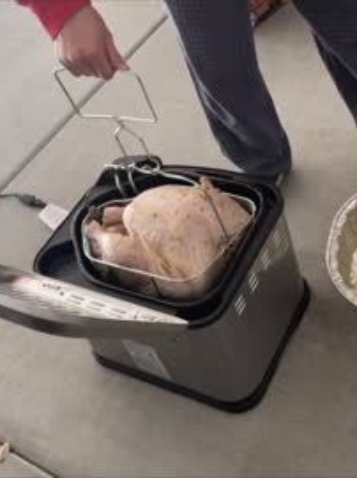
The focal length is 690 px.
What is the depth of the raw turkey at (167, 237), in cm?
102.7
